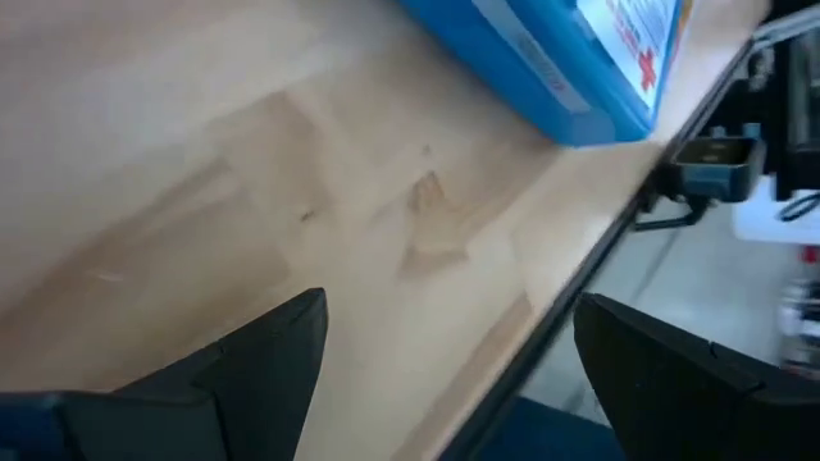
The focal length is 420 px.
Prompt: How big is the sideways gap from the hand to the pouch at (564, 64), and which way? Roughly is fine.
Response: right: 0.05 metres

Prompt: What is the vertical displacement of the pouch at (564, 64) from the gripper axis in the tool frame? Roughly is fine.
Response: up: 0.06 metres

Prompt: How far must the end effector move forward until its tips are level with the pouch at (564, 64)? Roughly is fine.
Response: roughly 0.07 metres

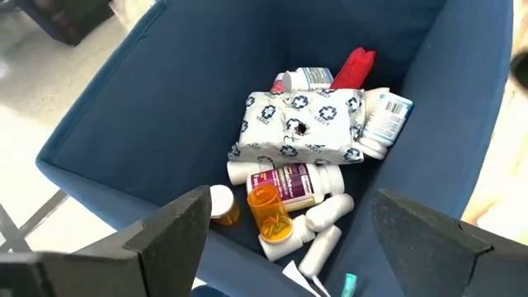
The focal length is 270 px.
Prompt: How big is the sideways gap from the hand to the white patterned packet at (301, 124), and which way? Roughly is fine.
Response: right: 0.04 metres

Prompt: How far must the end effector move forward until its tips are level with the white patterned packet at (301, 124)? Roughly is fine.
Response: roughly 0.27 metres

